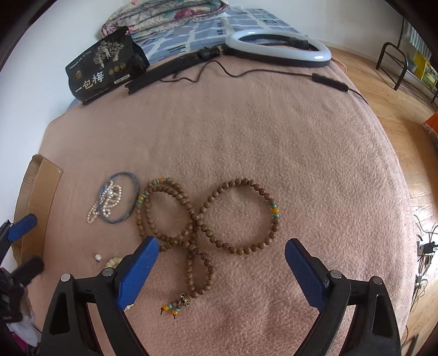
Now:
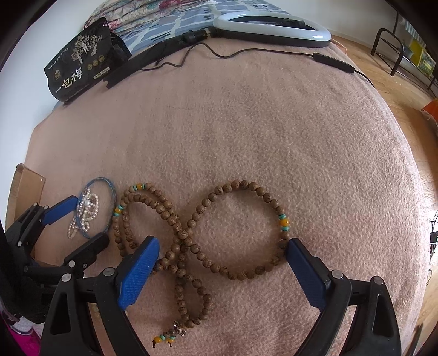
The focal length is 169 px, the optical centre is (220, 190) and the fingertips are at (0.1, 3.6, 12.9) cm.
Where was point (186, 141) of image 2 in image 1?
[201, 146]
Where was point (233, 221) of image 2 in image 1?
[235, 209]
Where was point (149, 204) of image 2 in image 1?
[170, 192]
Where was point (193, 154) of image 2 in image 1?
[206, 157]
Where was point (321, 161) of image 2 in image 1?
[307, 167]
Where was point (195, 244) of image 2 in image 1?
[205, 224]
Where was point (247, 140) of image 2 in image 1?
[249, 148]
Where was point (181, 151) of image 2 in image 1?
[197, 154]
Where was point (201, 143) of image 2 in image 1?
[213, 149]
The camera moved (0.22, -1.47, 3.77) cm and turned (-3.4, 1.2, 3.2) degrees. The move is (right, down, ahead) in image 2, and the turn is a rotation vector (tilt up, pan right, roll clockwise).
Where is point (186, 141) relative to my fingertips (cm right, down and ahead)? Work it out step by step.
In image 1: (201, 146)
Lens distortion: small
Corrected for the turn = (201, 146) rotated by (3.4, -1.2, -3.2) degrees = (194, 136)
Parallax in x = 194 − 186 = 8 px, too small to triangulate
Depth ≈ 14.8 cm
Right of the camera ≈ -3.1 cm
Down from the camera ≈ -4.5 cm
From the fingertips = (right, down, depth) − fingertips = (-3.1, -4.5, 14.8) − (0.1, 3.6, 12.9) = (-3.2, -8.1, 1.9) cm
Would closing now pinch that exact spot? no
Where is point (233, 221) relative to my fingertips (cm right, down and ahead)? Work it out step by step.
In image 1: (235, 209)
Lens distortion: small
Corrected for the turn = (235, 209) rotated by (3.4, -1.2, -3.2) degrees = (232, 198)
Parallax in y = 198 − 221 = -23 px
Pixels from centre = 198 − 190 = 8 px
Depth = (focal length × move down − pixels from centre × move ahead) / parallax = (169 × (-1.47) − 8 × 3.77) / (-23) = (-248.43 − 30.16) / (-23) = -278.59 / (-23) = 12.1 cm
Right of the camera = (x − centre x) × depth / focal length = (233 − 220) × 12.1 / 169 = 0.9 cm
Down from the camera = (y − centre y) × depth / focal length = (221 − 190) × 12.1 / 169 = 2.2 cm
From the fingertips = (right, down, depth) − fingertips = (0.9, 2.2, 12.1) − (0.1, 3.6, 12.9) = (0.8, -1.4, -0.8) cm
Would closing now pinch that exact spot? maybe
